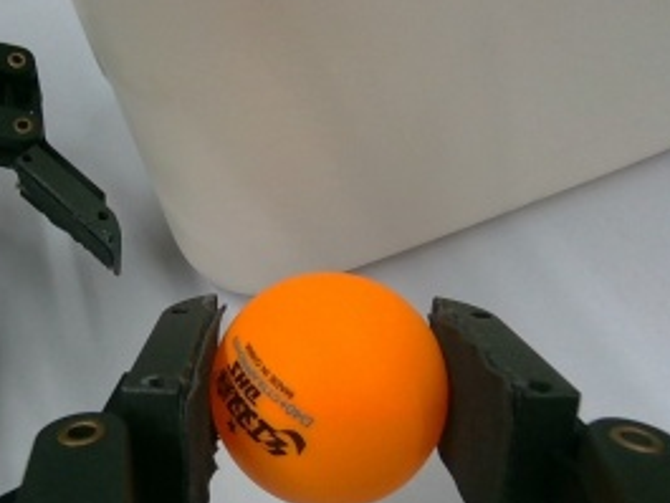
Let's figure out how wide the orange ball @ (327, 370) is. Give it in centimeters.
Approximately 3.2 centimeters
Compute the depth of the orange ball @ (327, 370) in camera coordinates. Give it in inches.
Approximately 2.8 inches
